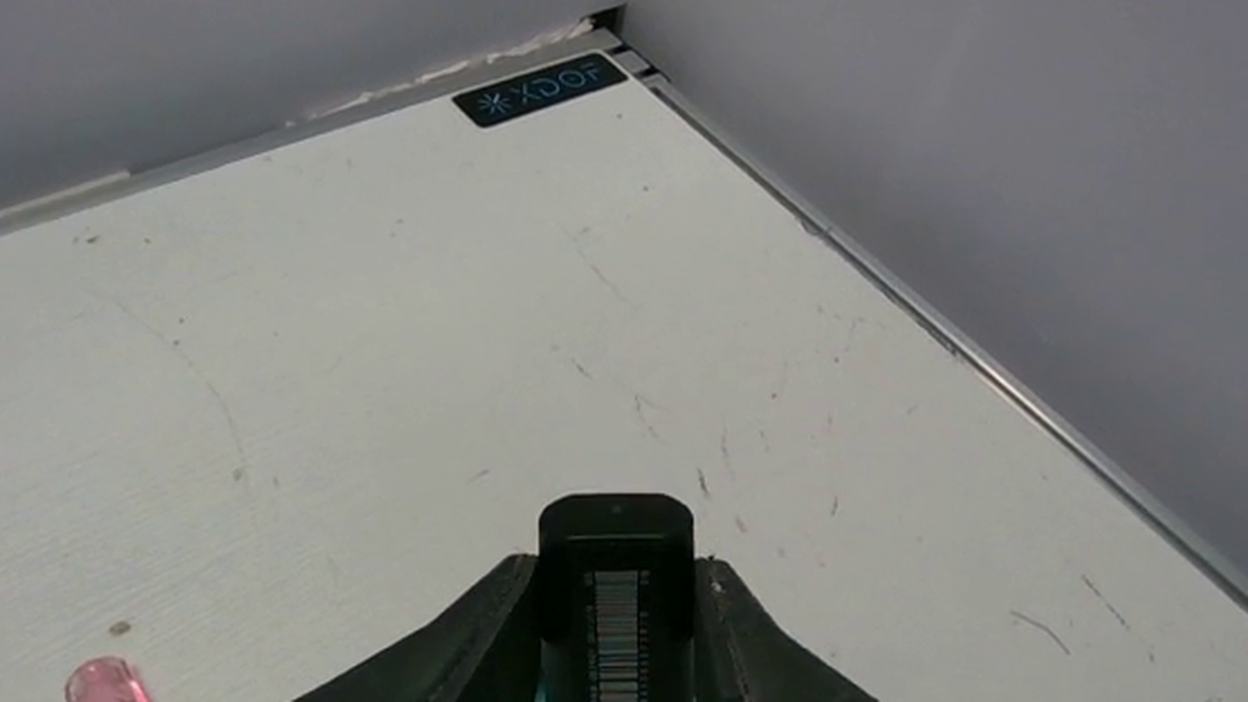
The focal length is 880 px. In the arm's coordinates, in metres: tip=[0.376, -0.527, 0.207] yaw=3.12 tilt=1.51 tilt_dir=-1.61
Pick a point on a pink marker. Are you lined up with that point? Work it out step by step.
Pink marker: at (108, 694)
Where the gripper would land if it went straight down: (615, 576)
Error right in the image ≈ -0.150 m
Error up in the image ≈ 0.041 m (measured parallel to the ground, though from here the point appears below the landing spot)
Image right, in the arm's axes = (cos(yaw), sin(yaw)) = (cos(3.12), sin(3.12)) = (-1.000, 0.022)
Image up, in the arm's axes = (-sin(yaw), cos(yaw)) = (-0.022, -1.000)
Move = error right × image right + error up × image up = -0.150 × (-1.000, 0.022) + 0.041 × (-0.022, -1.000) = (0.149, -0.044) m
Target = tip + move = (0.376, -0.527) + (0.149, -0.044) = (0.525, -0.571) m
Length of the move = √(0.149² + (-0.044)²) = 0.155 m
Lined up (within 0.02 m)? 0.155 ≥ 0.02, so no
